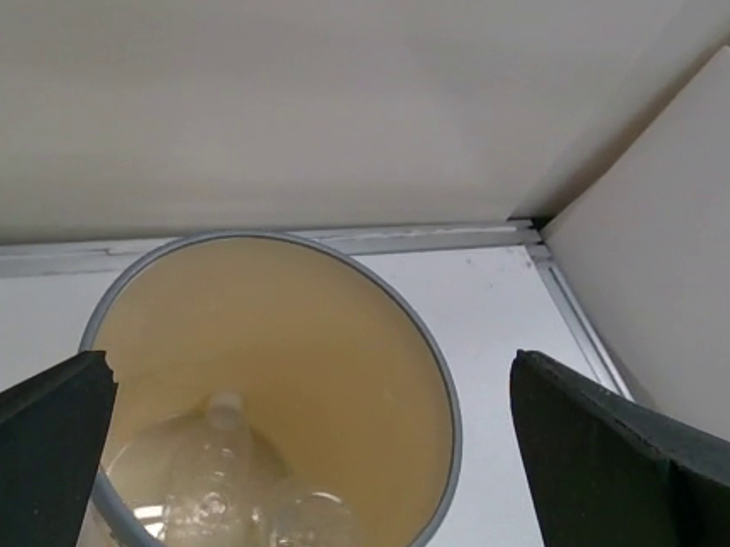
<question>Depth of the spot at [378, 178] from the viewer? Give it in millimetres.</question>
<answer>794</answer>
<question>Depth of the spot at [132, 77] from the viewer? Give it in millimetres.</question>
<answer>547</answer>
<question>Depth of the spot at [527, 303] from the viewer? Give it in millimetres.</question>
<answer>892</answer>
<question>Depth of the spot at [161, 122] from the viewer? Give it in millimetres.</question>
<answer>598</answer>
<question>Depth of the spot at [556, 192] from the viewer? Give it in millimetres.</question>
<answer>986</answer>
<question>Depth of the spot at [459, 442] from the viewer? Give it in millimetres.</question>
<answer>416</answer>
